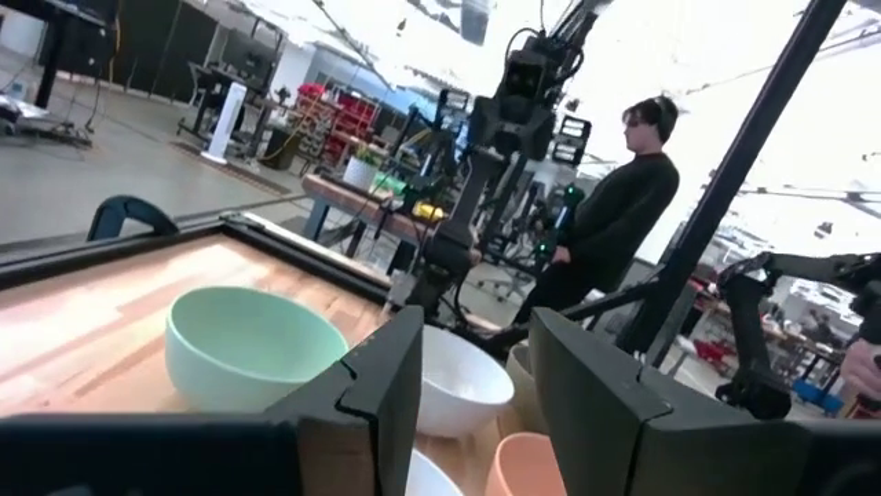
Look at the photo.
Query: Going 80 centimetres along the direction the fingers point: short of the white bowl at (465, 380) still?
Options: Yes | No
Result: No
